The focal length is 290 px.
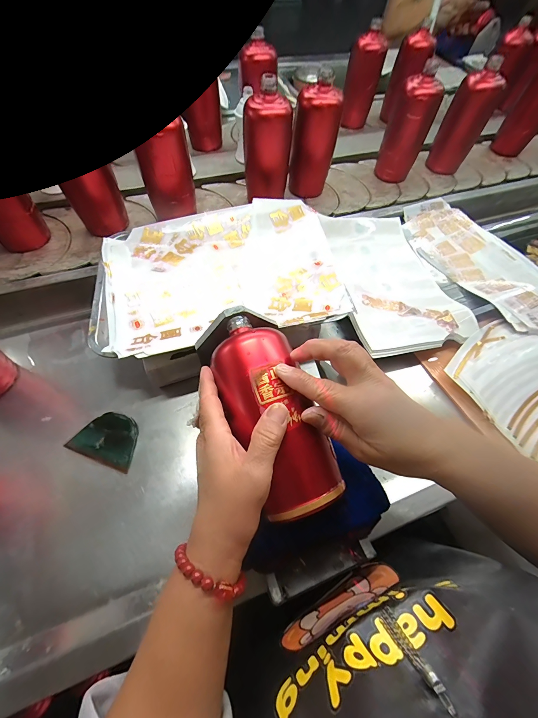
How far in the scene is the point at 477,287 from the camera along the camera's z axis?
493 millimetres

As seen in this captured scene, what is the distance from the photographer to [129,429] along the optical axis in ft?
1.172

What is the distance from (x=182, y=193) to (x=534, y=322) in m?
0.605

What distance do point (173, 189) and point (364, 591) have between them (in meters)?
0.608

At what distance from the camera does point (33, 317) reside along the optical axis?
0.480m

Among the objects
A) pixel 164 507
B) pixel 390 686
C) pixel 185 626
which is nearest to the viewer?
pixel 390 686

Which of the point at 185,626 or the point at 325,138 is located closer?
the point at 185,626

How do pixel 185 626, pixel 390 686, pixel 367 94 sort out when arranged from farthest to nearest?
pixel 367 94, pixel 185 626, pixel 390 686

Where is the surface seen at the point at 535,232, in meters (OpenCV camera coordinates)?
(0.595, -0.282, 0.641)

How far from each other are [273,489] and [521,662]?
0.529 ft

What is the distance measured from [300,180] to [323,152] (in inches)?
2.64

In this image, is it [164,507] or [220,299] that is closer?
[164,507]

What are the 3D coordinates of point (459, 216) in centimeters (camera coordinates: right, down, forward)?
(39.9, -29.8, 60.1)

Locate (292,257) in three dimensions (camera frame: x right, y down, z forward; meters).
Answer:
(0.039, -0.164, 0.463)

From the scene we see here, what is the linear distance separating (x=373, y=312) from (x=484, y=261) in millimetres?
264

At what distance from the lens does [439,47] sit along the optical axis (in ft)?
4.452

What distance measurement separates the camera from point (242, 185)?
620 mm

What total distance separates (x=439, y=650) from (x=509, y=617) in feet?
0.148

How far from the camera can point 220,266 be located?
0.450 meters

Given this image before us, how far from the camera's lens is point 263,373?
0.246 m

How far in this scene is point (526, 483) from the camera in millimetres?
228

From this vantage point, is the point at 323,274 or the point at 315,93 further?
the point at 315,93

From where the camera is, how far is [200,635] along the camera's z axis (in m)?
0.178
